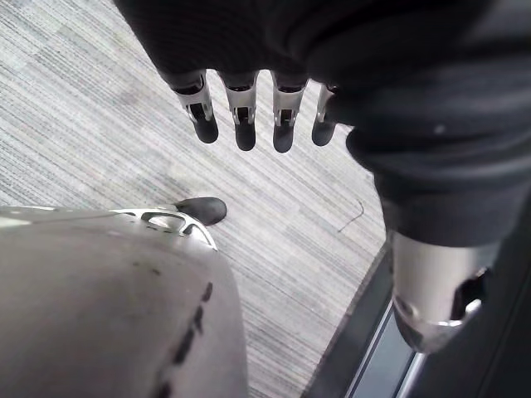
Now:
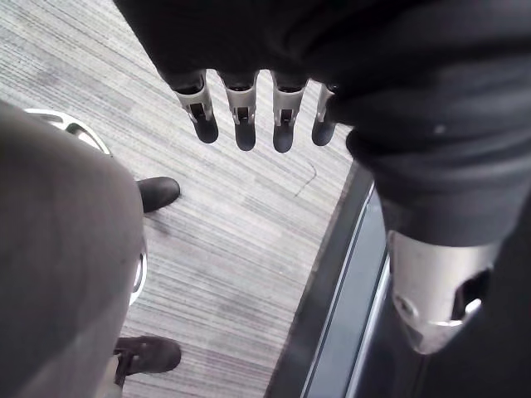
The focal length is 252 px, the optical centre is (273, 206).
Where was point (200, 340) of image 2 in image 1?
hidden
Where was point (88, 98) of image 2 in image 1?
[160, 119]
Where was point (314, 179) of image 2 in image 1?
[361, 217]
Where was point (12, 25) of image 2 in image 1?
[106, 48]
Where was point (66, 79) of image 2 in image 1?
[144, 100]
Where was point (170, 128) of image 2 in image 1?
[227, 153]
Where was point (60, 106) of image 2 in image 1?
[136, 124]
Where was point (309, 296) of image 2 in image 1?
[339, 339]
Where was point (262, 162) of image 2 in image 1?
[309, 194]
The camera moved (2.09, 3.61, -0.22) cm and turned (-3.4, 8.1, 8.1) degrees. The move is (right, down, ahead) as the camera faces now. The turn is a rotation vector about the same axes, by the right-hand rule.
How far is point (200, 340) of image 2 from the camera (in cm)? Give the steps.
In image 1: hidden, so can't triangulate
Estimated depth ≈ 57.4 cm
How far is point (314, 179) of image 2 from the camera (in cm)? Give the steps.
In image 1: (361, 217)
Lens distortion: small
Without the rotation = (361, 217) rotated by (3.4, -8.1, -8.1) degrees = (322, 192)
Parallax in y = 192 - 179 = 13 px
Pixels from centre = 192 - 206 = -14 px
Depth = (focal length · move down - pixels from centre · move ahead) / parallax = (252 · 3.61 - (-14) · (-0.22)) / 13 = (909.72 - 3.08) / 13 = 906.64 / 13 = 69.7 cm
